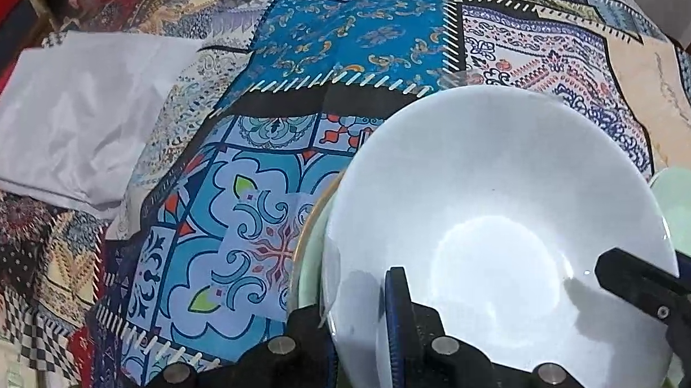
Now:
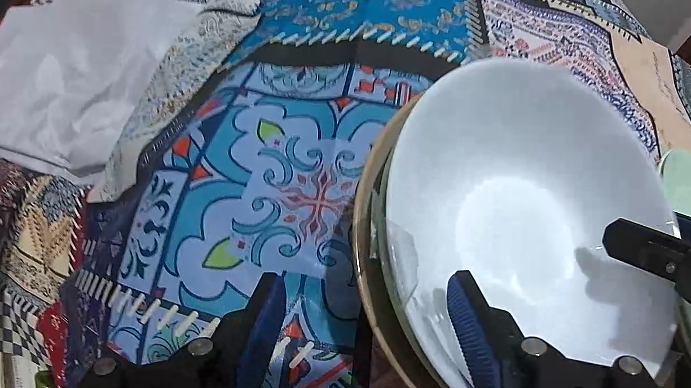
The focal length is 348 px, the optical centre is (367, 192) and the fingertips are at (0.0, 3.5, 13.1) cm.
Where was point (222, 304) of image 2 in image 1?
[204, 342]
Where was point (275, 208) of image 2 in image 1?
[246, 260]
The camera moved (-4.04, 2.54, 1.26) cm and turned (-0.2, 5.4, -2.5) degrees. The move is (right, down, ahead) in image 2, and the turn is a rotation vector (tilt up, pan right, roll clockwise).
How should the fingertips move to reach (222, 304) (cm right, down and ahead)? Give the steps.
Match in image 1: (204, 342)
Lens distortion: too large to triangulate
Depth ≈ 13.1 cm
Right of the camera ≈ -6.1 cm
Down from the camera ≈ 4.7 cm
Offset = (right, down, depth) - fingertips = (-6.1, 4.7, 13.1) - (0.0, 3.5, 13.1) = (-6.1, 1.2, 0.0) cm
Between the fingers? no
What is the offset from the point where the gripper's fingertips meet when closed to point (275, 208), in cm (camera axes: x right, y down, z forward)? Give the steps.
Match in image 1: (246, 260)
Lens distortion: too large to triangulate
Depth ≈ 15.6 cm
Right of the camera = (x - centre x) * depth / focal length = (275 - 367) * 15.6 / 348 = -4.1 cm
Down from the camera = (y - centre y) * depth / focal length = (208 - 192) * 15.6 / 348 = 0.7 cm
Offset = (right, down, depth) - fingertips = (-4.1, 0.7, 15.6) - (0.0, 3.5, 13.1) = (-4.1, -2.8, 2.5) cm
Between the fingers? no
